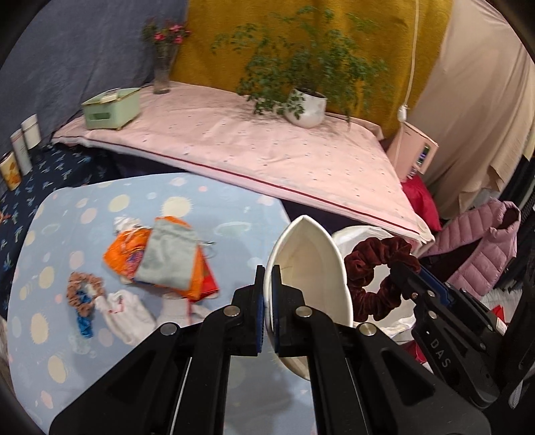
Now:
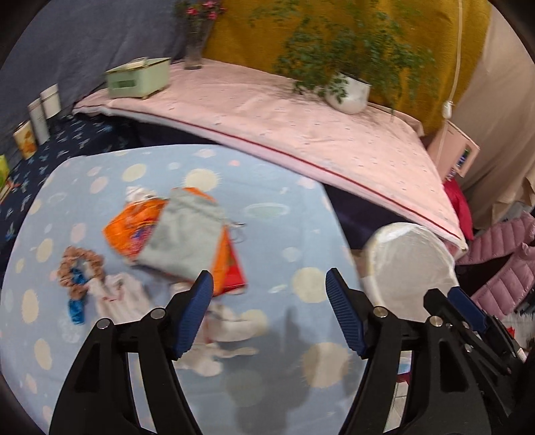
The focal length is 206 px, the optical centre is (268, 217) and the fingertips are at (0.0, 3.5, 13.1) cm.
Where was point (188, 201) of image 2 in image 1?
[168, 228]
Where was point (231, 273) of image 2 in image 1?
[206, 282]
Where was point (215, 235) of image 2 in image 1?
[191, 253]
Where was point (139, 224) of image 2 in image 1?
[132, 249]
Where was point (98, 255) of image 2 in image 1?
[98, 277]
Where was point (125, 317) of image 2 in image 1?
[128, 325]
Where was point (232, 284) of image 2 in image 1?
[207, 290]
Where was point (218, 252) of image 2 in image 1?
[194, 266]
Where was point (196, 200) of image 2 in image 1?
[174, 227]
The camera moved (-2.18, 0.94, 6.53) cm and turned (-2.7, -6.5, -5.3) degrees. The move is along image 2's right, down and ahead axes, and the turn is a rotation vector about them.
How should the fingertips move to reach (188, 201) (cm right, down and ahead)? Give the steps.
Match in image 1: (168, 228)
Lens distortion: small
With the camera's turn undone = (168, 228) rotated by (2.7, 6.5, 5.3) degrees = (195, 210)
Parallax in y = 210 - 201 = 9 px, too small to triangulate
Estimated depth ≈ 21.6 cm
Right of the camera ≈ -8.8 cm
Down from the camera ≈ -1.8 cm
Offset = (right, down, depth) - fingertips = (-8.8, -1.8, 21.6) - (0.0, 3.5, 13.1) = (-8.8, -5.3, 8.5) cm
Would closing now pinch that exact spot? no
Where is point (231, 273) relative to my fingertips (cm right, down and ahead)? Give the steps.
Match in image 1: (206, 282)
Lens distortion: small
With the camera's turn undone = (206, 282) rotated by (2.7, 6.5, 5.3) degrees = (226, 265)
Parallax in y = 265 - 273 = -8 px, too small to triangulate
Estimated depth ≈ 21.9 cm
Right of the camera ≈ -4.0 cm
Down from the camera ≈ 6.2 cm
Offset = (right, down, depth) - fingertips = (-4.0, 6.2, 21.9) - (0.0, 3.5, 13.1) = (-4.0, 2.7, 8.8) cm
Would closing now pinch that exact spot? no
